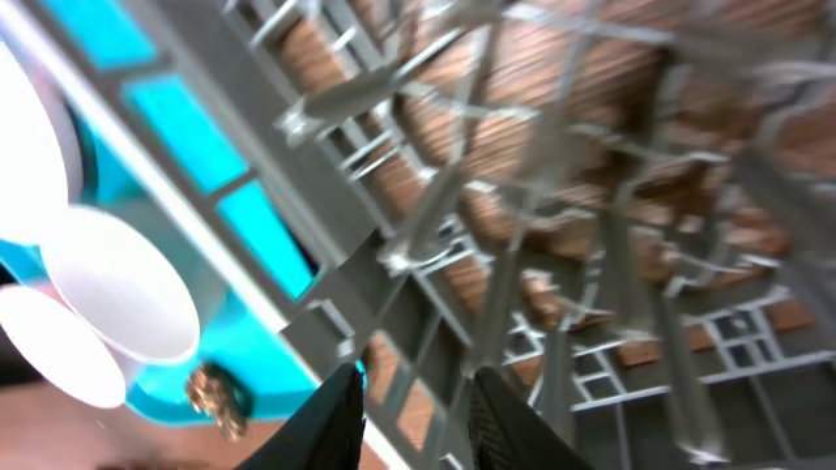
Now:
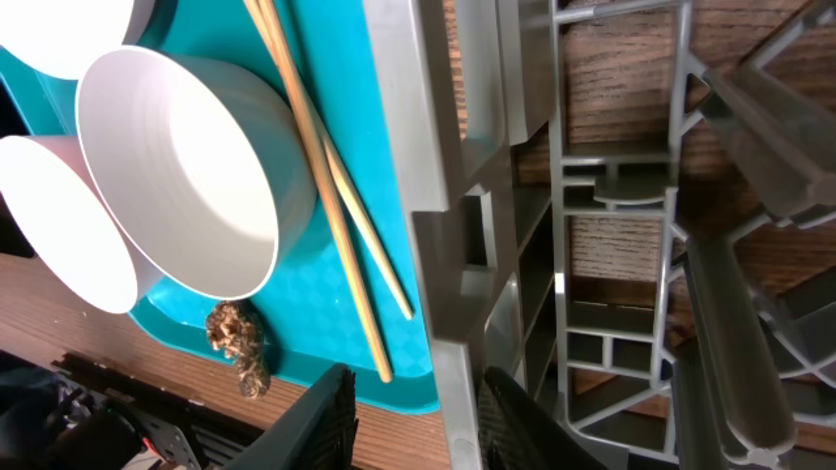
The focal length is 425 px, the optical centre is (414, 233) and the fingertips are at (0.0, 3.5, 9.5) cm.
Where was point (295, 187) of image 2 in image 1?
[203, 272]
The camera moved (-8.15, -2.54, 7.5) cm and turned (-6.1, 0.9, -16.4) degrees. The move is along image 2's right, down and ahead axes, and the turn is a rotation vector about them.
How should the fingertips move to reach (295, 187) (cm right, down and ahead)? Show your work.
In image 1: (203, 272)
Lens distortion: small
Without the rotation = (203, 272) rotated by (6.1, -0.9, 16.4) degrees = (198, 165)
Shift in x = 198 - 295 = -97 px
Pixels from centre = 198 - 414 = -216 px
Depth = (focal length × move right - pixels from centre × move ahead) / shift = (425 × (-8.15) - (-216) × 7.5) / (-97) = (-3463.75 - (-1620)) / (-97) = -1843.75 / (-97) = 19.0 cm
Right of the camera = (x - centre x) × depth / focal length = (295 - 414) × 19.0 / 425 = -5.3 cm
Down from the camera = (y - centre y) × depth / focal length = (187 - 233) × 19.0 / 425 = -2.1 cm
Offset = (right, down, depth) - fingertips = (-5.3, -2.1, 19.0) - (0.0, 3.5, 9.5) = (-5.3, -5.6, 9.5) cm
If I closed now, would that point be between the fingertips? no
